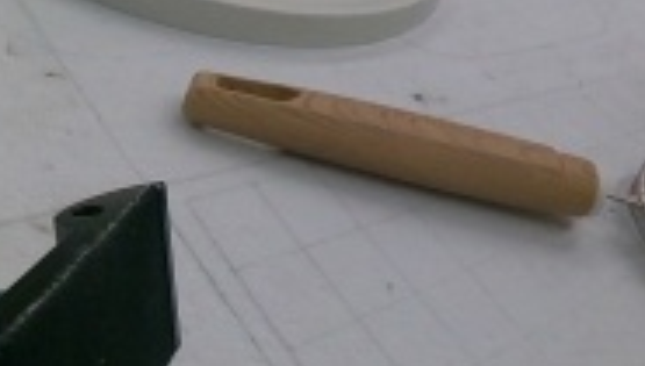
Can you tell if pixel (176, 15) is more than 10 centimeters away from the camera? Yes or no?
yes
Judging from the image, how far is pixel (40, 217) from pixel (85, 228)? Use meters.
approximately 0.112 meters
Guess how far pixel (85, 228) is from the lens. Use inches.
approximately 2.8 inches
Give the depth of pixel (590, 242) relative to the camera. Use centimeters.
approximately 22.8 centimeters
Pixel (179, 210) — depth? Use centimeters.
approximately 18.9 centimeters
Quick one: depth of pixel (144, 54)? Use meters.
approximately 0.232 meters
